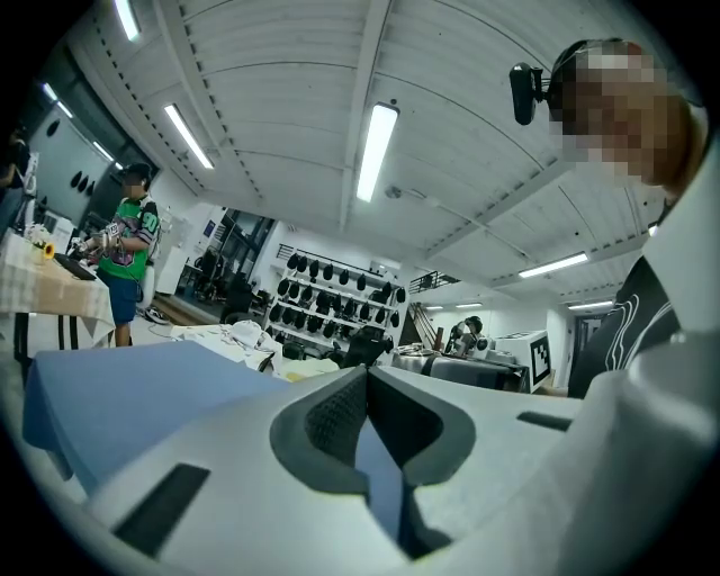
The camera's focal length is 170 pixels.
Query: Camera-to-spot at pixel 245,160 range?
Result: 203 centimetres.
Query: Tell me whether the spot at pixel 296,290 is closer to the camera than the spot at pixel 230,370. Reply YES or NO.
Result: NO.
Query: Find the distance between the spot at pixel 394,181 and the camera.
Result: 202 centimetres.
Query: What's farther from the viewpoint: the spot at pixel 282,191 or the spot at pixel 506,228?
Result: The spot at pixel 282,191.
